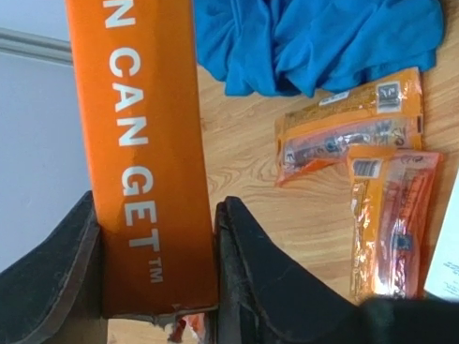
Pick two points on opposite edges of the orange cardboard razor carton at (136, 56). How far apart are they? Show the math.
Physical size ≈ 2.3 cm
Endpoints: (74, 63), (193, 50)
Size in pixels = √((193 − 74)² + (63 − 50)²) = 120 px
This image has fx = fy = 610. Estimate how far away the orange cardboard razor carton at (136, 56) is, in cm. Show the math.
Depth = focal length × physical size ÷ size in pixels = 610 × 2.3 ÷ 120 = 11.7 cm
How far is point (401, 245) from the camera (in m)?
0.43
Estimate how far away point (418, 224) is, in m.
0.43
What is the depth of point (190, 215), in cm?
11.8
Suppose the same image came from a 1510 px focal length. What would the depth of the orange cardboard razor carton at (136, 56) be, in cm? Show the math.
Depth = focal length × physical size ÷ size in pixels = 1510 × 2.3 ÷ 120 = 28.9 cm
